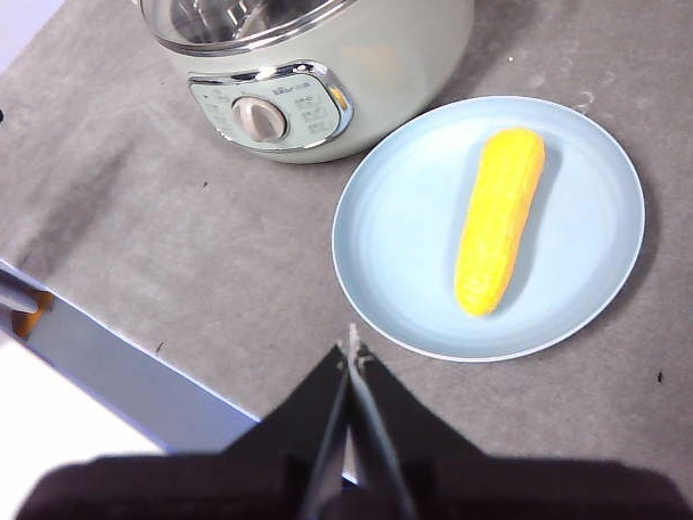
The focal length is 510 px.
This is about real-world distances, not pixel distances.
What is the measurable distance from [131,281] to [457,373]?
30.1 cm

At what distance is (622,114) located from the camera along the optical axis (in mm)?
360

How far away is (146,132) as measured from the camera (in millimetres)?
557

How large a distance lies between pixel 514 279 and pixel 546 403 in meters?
0.078

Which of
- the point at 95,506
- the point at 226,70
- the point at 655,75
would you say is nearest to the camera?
the point at 95,506

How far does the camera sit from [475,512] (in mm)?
53

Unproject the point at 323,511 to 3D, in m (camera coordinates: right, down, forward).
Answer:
(-0.003, 0.030, 0.062)

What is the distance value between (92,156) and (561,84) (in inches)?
18.88

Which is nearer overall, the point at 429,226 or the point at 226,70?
the point at 226,70

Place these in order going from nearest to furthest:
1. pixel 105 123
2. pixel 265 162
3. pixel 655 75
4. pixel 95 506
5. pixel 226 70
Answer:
pixel 95 506 < pixel 226 70 < pixel 655 75 < pixel 265 162 < pixel 105 123

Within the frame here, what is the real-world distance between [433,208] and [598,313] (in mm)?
135

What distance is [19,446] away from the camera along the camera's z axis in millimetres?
426

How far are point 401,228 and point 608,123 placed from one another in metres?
0.161

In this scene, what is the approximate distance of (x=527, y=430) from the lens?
0.293m

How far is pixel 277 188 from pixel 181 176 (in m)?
0.115

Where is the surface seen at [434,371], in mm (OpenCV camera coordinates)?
(56, 71, 327)

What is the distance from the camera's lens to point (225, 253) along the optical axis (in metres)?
0.437

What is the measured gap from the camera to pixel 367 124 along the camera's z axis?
0.382 metres

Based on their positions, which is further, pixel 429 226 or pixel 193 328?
pixel 193 328

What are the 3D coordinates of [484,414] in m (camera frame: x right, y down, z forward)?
(0.082, 0.091, 0.305)

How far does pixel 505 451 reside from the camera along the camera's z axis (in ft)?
0.959

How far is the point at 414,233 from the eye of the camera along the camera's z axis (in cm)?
37.4

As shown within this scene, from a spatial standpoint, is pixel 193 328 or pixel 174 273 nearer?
pixel 193 328
